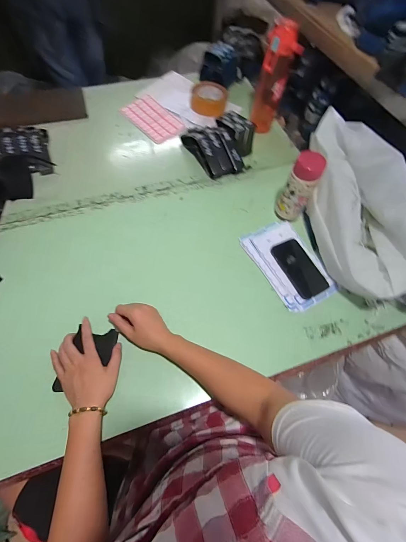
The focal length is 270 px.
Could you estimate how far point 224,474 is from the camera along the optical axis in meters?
0.271

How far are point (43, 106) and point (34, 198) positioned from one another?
0.442 m

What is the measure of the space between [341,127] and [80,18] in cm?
109.5

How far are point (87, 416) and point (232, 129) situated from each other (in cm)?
74.6

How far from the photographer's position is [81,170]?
0.753 meters

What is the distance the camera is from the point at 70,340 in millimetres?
507

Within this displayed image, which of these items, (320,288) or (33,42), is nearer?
(320,288)

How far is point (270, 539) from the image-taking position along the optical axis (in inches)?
7.65

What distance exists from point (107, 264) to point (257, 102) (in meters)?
0.643

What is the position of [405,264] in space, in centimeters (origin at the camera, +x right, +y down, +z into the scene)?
(40.1, -1.4, 53.9)

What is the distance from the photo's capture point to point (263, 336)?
0.572 m

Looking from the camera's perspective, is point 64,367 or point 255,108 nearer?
point 64,367

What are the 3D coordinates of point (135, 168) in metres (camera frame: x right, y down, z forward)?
(-0.191, -0.291, 0.772)

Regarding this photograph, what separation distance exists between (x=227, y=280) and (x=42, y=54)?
4.042ft

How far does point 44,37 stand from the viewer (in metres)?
1.032

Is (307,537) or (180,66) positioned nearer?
(307,537)

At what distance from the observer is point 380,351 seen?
771 mm

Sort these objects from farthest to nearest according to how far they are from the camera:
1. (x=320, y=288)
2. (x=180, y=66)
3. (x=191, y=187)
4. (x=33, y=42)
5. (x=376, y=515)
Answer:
1. (x=180, y=66)
2. (x=33, y=42)
3. (x=191, y=187)
4. (x=320, y=288)
5. (x=376, y=515)

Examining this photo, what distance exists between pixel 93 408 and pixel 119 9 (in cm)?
160.1

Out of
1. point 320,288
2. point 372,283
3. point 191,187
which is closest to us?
point 372,283

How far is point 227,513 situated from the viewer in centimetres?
23.2

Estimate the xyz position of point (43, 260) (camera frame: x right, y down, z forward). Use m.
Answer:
(-0.355, -0.022, 0.602)

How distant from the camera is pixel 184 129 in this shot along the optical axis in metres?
0.858
